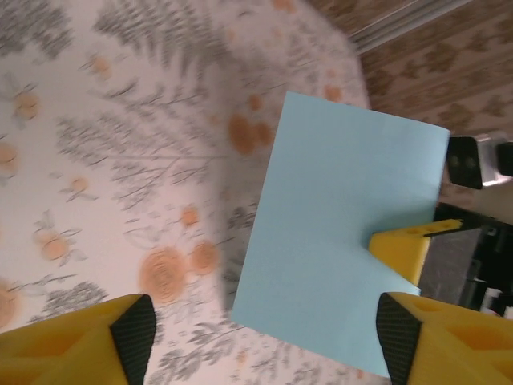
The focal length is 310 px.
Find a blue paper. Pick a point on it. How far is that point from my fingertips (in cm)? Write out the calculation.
Where the fingertips would meet: at (265, 307), depth ≈ 9.4 cm
Blue paper: at (353, 172), depth ≈ 23.0 cm
Ahead = object depth − fingertip depth = 23.0 − 9.4 = 13.6 cm
Right of the fingertips ≈ 6.8 cm
Down from the fingertips ≈ -4.9 cm
Distance = √(ahead² + right² + down²) = √(13.6² + 6.8² + (-4.9)²) = 16.0 cm
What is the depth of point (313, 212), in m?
0.236
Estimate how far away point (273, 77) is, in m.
0.421
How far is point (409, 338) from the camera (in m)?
0.075
